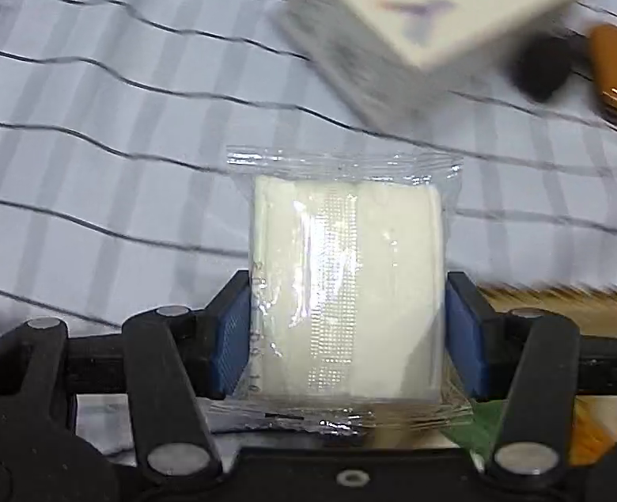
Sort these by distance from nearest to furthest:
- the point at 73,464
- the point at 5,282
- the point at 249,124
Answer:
1. the point at 73,464
2. the point at 5,282
3. the point at 249,124

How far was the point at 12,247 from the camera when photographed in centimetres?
24.4

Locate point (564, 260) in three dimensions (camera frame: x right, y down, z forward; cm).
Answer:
(12.3, 0.7, 26.8)

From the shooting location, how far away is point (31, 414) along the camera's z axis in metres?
0.07

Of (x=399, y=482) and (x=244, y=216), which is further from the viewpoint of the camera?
(x=244, y=216)

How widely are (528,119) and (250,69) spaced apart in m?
0.16

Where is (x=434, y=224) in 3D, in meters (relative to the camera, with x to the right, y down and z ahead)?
(0.030, -0.006, 0.140)

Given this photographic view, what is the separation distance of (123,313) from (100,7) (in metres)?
0.17

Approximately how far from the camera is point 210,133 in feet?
0.91

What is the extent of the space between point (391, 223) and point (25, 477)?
10.2 cm

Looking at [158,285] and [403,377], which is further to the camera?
[158,285]

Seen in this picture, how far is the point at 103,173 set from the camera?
26.2 cm

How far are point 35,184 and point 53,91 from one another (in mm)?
52

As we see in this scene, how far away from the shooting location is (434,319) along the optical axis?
137 mm

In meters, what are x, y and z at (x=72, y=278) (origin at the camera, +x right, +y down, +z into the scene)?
(-0.103, 0.015, 0.244)

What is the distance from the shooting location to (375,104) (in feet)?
0.92

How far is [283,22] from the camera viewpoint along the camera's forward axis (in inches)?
11.99

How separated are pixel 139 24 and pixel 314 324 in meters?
0.23

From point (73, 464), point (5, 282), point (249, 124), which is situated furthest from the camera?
point (249, 124)

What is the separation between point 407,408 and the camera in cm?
13.5

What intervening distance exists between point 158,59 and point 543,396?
10.70 inches

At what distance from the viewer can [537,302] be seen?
0.26 m

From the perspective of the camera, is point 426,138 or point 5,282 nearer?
point 5,282
